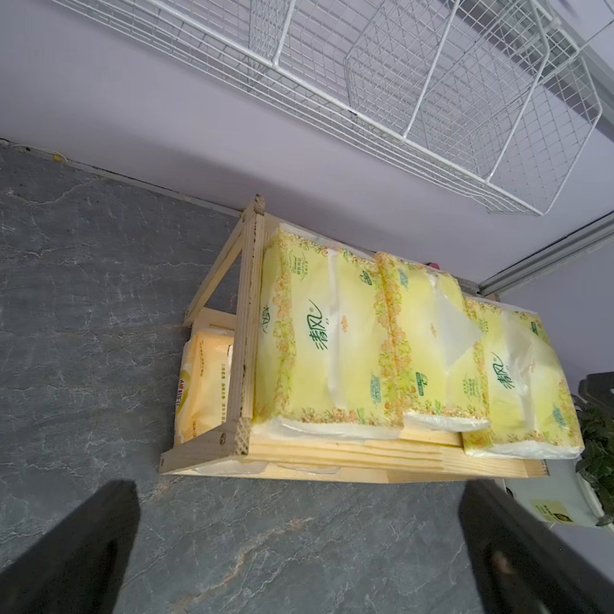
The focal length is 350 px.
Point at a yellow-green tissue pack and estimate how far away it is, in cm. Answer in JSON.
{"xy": [324, 367], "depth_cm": 21.8}
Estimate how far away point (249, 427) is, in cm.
20.0
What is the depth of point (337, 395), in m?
0.213
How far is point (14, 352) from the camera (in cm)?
34.6
